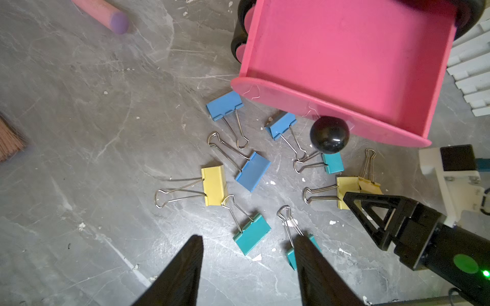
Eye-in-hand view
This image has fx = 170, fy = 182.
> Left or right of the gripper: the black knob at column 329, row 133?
Right
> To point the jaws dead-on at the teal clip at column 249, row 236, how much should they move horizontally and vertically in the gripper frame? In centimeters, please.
Right: 0.5 cm and down: 12.6 cm
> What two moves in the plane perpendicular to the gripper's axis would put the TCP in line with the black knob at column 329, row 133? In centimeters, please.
Right: 6.5 cm and up: 3.8 cm
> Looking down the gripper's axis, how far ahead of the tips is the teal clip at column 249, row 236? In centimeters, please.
~10.2 cm
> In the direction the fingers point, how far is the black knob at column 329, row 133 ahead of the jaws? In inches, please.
~2.4 in
